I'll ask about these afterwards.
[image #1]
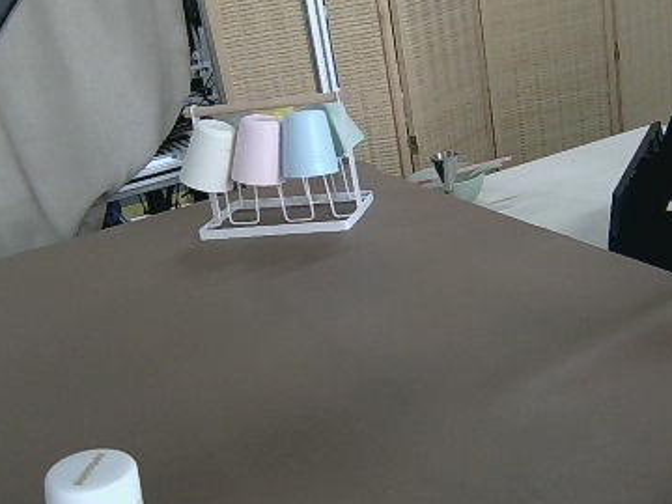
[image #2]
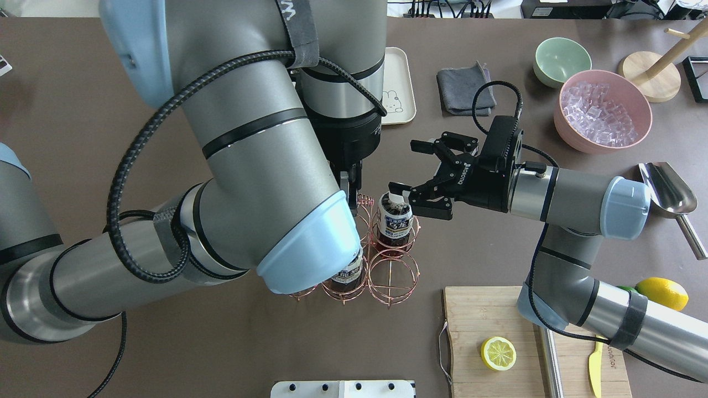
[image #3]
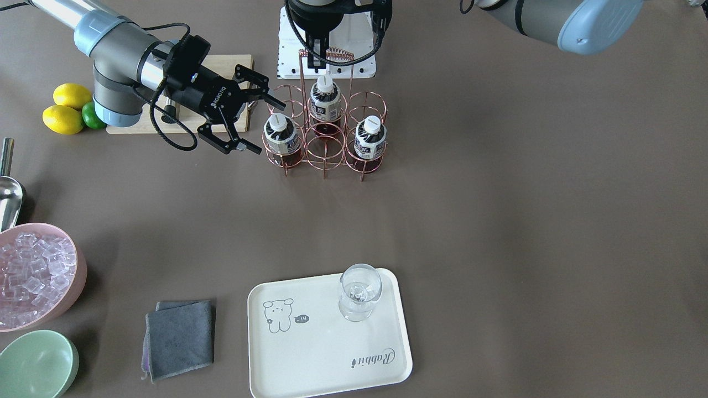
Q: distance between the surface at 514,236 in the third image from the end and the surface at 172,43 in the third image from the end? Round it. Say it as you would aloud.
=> One hundred twenty-three centimetres.
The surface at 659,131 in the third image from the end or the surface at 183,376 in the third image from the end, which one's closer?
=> The surface at 183,376 in the third image from the end.
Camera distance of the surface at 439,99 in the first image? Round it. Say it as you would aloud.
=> Two hundred seven centimetres.
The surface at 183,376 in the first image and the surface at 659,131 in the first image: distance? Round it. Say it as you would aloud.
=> Seventy centimetres.
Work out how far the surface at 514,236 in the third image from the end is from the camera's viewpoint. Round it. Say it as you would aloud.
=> One hundred two centimetres.
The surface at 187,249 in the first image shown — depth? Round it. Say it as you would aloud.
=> One hundred twenty centimetres.
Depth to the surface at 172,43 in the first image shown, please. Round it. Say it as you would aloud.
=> One hundred ninety-nine centimetres.
